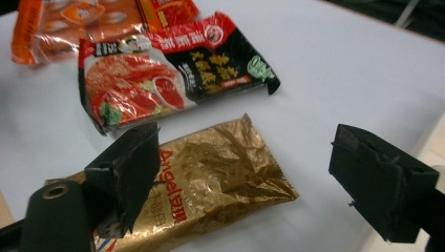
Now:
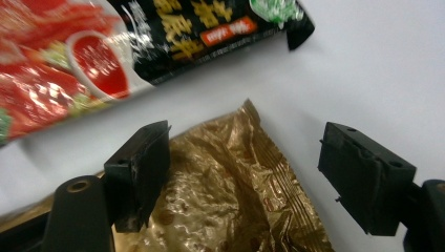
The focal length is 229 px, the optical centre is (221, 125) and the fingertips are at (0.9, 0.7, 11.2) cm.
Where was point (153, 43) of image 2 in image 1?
[196, 84]
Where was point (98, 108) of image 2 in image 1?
[166, 113]
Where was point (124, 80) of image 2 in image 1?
[181, 100]
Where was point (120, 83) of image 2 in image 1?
[179, 102]
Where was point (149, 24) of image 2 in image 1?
[194, 75]
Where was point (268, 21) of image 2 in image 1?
[256, 78]
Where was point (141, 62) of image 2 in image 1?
[189, 93]
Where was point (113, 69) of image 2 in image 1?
[175, 95]
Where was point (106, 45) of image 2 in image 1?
[171, 83]
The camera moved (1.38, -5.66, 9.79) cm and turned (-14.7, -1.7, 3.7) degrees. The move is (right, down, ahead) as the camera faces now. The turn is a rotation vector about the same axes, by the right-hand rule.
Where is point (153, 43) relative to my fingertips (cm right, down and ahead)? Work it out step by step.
Same point in image 1: (196, 84)
Lens distortion: small
With the camera's turn undone = (196, 84) rotated by (14.7, 1.7, -3.7) degrees = (196, 21)
Shift in x = 196 - 153 = 43 px
Pixels from centre = 196 - 221 = -25 px
Depth = (focal length * move right - pixels from centre * move ahead) / shift = (229 * 1.38 - (-25) * 9.79) / 43 = (316.02 - (-244.75)) / 43 = 560.77 / 43 = 13.0 cm
Right of the camera = (x - centre x) * depth / focal length = (153 - 221) * 13.0 / 229 = -3.9 cm
Down from the camera = (y - centre y) * depth / focal length = (43 - 125) * 13.0 / 229 = -4.7 cm
Offset = (right, down, depth) - fingertips = (-3.9, -4.7, 13.0) - (0.9, 0.7, 11.2) = (-4.8, -5.4, 1.8) cm
Between the fingers? no
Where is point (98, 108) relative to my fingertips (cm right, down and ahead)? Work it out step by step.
Same point in image 1: (166, 113)
Lens distortion: small
With the camera's turn undone = (166, 113) rotated by (14.7, 1.7, -3.7) degrees = (168, 56)
Shift in x = 168 - 98 = 70 px
Pixels from centre = 168 - 221 = -53 px
Depth = (focal length * move right - pixels from centre * move ahead) / shift = (229 * 1.38 - (-53) * 9.79) / 70 = (316.02 - (-518.87)) / 70 = 834.89 / 70 = 11.9 cm
Right of the camera = (x - centre x) * depth / focal length = (98 - 221) * 11.9 / 229 = -6.4 cm
Down from the camera = (y - centre y) * depth / focal length = (108 - 125) * 11.9 / 229 = -0.9 cm
Offset = (right, down, depth) - fingertips = (-6.4, -0.9, 11.9) - (0.9, 0.7, 11.2) = (-7.3, -1.6, 0.7) cm
Between the fingers? no
